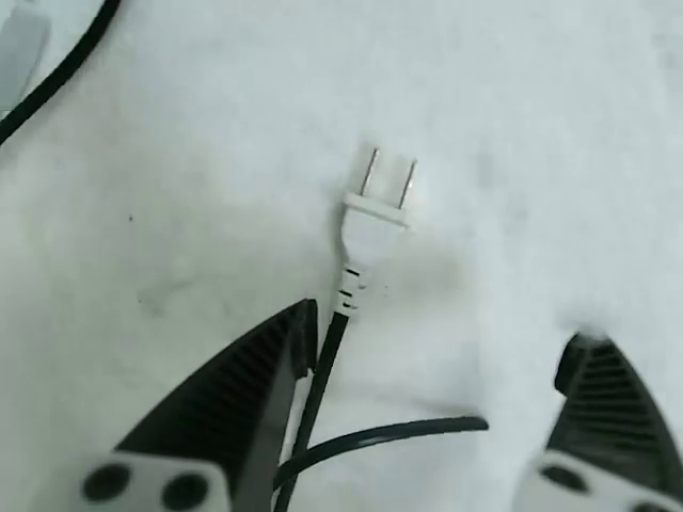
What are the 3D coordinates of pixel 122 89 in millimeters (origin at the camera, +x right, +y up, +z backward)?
(-78, 57, -165)

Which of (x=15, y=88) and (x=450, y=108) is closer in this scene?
(x=450, y=108)

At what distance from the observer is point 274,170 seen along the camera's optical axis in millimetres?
161

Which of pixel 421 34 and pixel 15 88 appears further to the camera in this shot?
pixel 15 88

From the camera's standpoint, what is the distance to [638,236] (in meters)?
0.15

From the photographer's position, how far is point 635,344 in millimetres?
150

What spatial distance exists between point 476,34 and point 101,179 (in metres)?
0.13

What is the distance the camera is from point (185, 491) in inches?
2.80

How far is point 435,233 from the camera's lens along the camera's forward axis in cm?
15.5

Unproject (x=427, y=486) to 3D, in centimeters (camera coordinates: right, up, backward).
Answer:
(2.6, -7.8, -16.4)

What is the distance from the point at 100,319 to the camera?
175mm

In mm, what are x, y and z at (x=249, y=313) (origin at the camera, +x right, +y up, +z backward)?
(-36, -20, -167)

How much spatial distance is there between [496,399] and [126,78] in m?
0.17

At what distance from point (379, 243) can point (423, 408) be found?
0.189ft

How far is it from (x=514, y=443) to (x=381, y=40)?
0.14 m

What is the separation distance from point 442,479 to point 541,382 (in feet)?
0.15

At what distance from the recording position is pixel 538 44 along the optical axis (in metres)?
0.14

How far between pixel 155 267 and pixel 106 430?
66 mm

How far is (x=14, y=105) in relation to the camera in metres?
0.17

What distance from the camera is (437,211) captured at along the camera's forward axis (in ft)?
0.51
